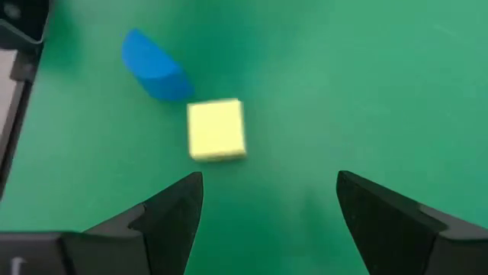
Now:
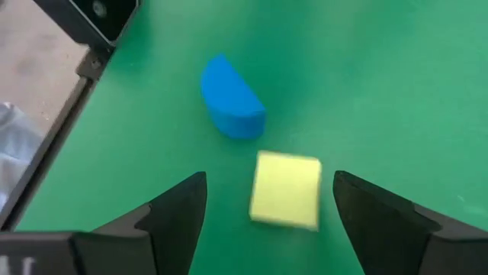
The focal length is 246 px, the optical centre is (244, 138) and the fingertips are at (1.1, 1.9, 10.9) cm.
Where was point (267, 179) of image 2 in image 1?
[198, 124]
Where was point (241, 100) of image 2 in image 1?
[159, 64]
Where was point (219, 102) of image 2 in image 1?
[141, 70]
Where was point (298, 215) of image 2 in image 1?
[228, 144]
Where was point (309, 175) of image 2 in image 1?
[232, 112]
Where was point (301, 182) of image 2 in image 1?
[227, 119]
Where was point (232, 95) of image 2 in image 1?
[152, 61]
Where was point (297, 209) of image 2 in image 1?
[227, 140]
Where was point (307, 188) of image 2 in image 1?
[232, 122]
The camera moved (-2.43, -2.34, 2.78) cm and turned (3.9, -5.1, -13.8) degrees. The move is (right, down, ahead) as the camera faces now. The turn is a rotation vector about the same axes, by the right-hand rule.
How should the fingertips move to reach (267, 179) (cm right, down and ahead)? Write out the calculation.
In image 1: (198, 124)
Lens distortion: small
Corrected for the turn = (198, 124) rotated by (-3.9, 5.1, 13.8) degrees = (223, 133)
Disparity in y = 133 − 179 = -46 px
Pixels from centre = 133 − 138 = -5 px
Depth = (focal length × move down − pixels from centre × move ahead) ÷ disparity = (246 × (-2.34) − (-5) × 2.78) ÷ (-46) = (-575.64 − (-13.9)) ÷ (-46) = -561.74 ÷ (-46) = 12.2 cm
Right of the camera = (x − centre x) × depth ÷ focal length = (267 − 244) × 12.2 ÷ 246 = 1.1 cm
Down from the camera = (y − centre y) × depth ÷ focal length = (179 − 138) × 12.2 ÷ 246 = 2.0 cm
Offset = (right, down, depth) − fingertips = (1.1, 2.0, 12.2) − (1.1, 1.9, 10.9) = (0.0, 0.1, 1.3) cm
Between the fingers? maybe
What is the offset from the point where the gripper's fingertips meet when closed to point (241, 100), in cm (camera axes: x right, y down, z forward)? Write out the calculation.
In image 1: (159, 64)
Lens distortion: small
Corrected for the turn = (159, 64) rotated by (-3.9, 5.1, 13.8) degrees = (201, 69)
Disparity in x = 201 − 241 = -40 px
Pixels from centre = 201 − 244 = -43 px
Depth = (focal length × move right − pixels from centre × move ahead) ÷ disparity = (246 × (-2.43) − (-43) × 2.78) ÷ (-40) = (-597.78 − (-119.54)) ÷ (-40) = -478.24 ÷ (-40) = 12.0 cm
Right of the camera = (x − centre x) × depth ÷ focal length = (241 − 244) × 12.0 ÷ 246 = -0.1 cm
Down from the camera = (y − centre y) × depth ÷ focal length = (100 − 138) × 12.0 ÷ 246 = -1.9 cm
Offset = (right, down, depth) − fingertips = (-0.1, -1.9, 12.0) − (1.1, 1.9, 10.9) = (-1.2, -3.8, 1.1) cm
Between the fingers? no
